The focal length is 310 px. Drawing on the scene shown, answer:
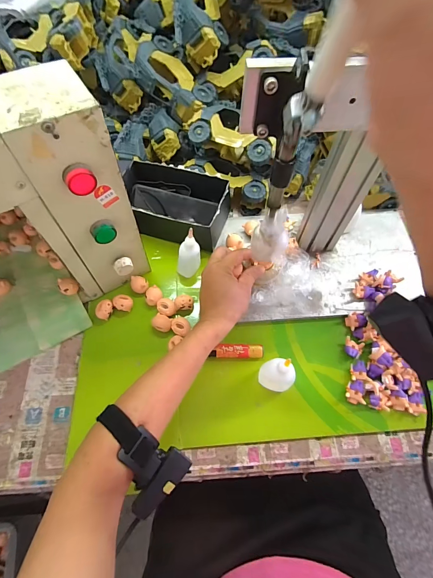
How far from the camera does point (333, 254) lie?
0.531 metres

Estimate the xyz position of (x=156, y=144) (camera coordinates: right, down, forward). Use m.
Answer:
(-0.115, -0.273, 0.579)

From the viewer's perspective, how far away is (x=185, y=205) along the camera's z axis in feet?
1.728

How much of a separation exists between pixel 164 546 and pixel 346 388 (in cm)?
33.3

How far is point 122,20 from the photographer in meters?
0.573

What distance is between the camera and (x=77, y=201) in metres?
0.333

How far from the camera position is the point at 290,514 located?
0.464 metres

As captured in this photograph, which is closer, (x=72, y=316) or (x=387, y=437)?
(x=387, y=437)

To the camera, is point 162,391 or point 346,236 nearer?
point 162,391

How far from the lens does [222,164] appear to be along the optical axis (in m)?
0.569

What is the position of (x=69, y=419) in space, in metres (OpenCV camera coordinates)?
(-0.199, 0.176, 0.412)

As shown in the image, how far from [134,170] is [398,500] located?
1161 mm

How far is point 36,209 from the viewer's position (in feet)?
1.024

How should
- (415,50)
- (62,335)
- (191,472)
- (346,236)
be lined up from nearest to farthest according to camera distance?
(415,50) → (191,472) → (62,335) → (346,236)

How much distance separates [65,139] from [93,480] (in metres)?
0.304

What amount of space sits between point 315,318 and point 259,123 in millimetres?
303

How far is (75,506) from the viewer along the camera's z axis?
0.255 metres

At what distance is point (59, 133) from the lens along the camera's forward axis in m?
0.263

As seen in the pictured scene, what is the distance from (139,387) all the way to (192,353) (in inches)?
2.76

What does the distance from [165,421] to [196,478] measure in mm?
116

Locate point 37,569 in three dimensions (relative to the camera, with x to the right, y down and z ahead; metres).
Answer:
(-0.128, 0.201, 0.219)

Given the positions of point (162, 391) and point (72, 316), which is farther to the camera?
point (72, 316)

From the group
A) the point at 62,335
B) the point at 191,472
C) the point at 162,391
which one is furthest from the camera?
the point at 62,335
